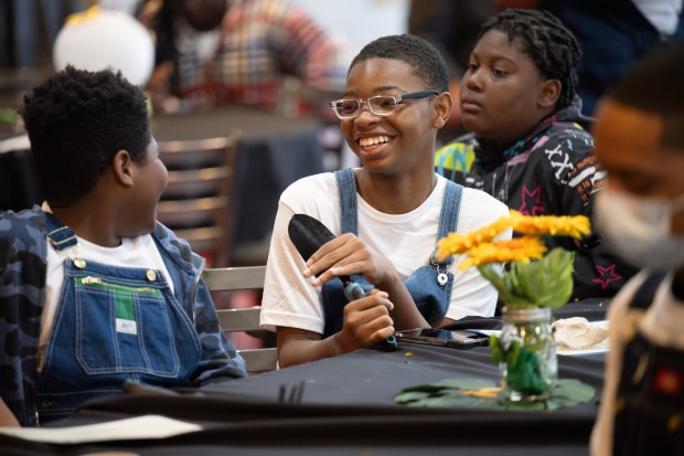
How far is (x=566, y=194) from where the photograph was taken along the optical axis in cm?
422

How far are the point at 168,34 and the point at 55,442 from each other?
7.39 metres

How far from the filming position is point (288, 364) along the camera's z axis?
11.1 feet

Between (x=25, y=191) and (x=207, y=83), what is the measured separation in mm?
3262

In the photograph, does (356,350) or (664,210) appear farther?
(356,350)

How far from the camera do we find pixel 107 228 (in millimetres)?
3188

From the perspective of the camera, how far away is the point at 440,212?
144 inches

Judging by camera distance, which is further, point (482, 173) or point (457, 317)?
point (482, 173)

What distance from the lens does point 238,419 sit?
2.42 meters

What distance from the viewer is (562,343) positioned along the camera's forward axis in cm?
297

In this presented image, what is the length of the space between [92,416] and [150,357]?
59cm

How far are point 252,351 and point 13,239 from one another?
931 millimetres

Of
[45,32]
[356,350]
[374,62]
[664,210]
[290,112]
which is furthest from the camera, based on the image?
[45,32]

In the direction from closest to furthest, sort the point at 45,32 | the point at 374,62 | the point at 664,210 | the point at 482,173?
the point at 664,210, the point at 374,62, the point at 482,173, the point at 45,32

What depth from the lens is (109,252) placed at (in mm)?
3164

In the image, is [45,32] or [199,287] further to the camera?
[45,32]

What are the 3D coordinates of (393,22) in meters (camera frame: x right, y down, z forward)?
(0.35, -1.42, 13.09)

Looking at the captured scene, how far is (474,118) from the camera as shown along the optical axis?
4.55 metres

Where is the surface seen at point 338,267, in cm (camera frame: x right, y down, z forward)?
(-1, 6, 310)

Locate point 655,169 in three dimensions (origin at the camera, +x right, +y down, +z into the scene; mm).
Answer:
(300, -56, 1812)

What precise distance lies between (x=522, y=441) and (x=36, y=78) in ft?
26.2

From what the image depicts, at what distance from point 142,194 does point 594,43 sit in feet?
9.87

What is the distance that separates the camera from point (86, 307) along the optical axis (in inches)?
118
